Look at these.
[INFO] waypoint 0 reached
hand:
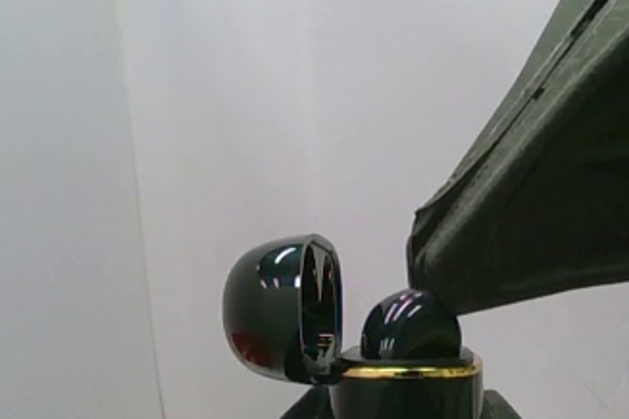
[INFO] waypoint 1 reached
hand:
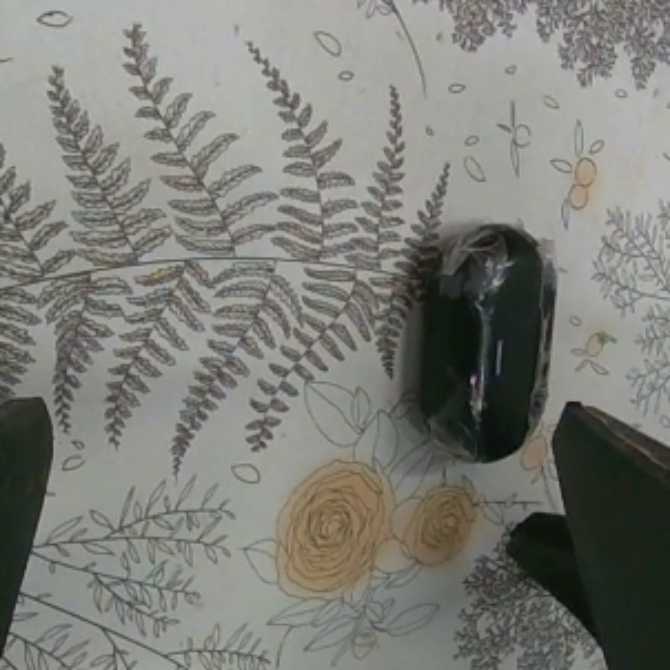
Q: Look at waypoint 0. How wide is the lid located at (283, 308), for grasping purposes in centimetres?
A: 1.8 centimetres
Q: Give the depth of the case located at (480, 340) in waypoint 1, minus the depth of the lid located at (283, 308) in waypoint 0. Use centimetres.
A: 12.8 centimetres
